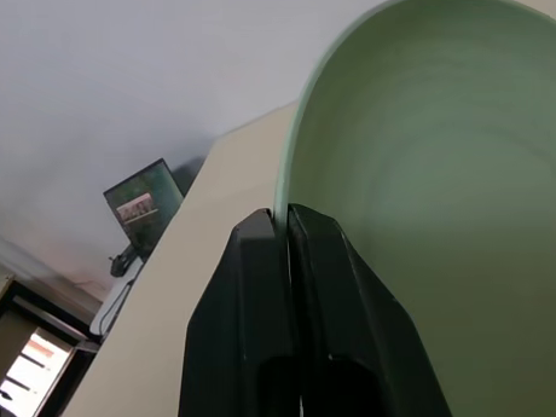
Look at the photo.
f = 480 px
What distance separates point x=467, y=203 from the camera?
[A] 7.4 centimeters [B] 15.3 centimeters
B

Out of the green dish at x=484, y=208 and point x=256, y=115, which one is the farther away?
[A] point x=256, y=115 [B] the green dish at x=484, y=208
A

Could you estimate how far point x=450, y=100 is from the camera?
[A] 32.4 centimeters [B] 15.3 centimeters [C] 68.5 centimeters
B

